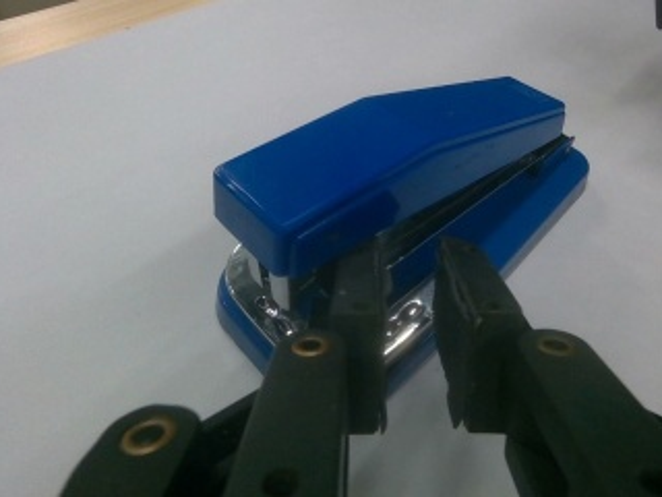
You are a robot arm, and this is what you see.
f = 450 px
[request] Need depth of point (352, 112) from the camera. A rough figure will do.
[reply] approx. 9 cm
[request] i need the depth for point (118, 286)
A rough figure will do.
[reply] approx. 14 cm
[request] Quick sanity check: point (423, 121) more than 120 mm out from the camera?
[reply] no
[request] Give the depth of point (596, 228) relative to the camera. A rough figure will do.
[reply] approx. 15 cm
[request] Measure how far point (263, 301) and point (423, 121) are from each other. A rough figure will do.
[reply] approx. 6 cm
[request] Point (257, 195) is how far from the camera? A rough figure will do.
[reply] approx. 8 cm
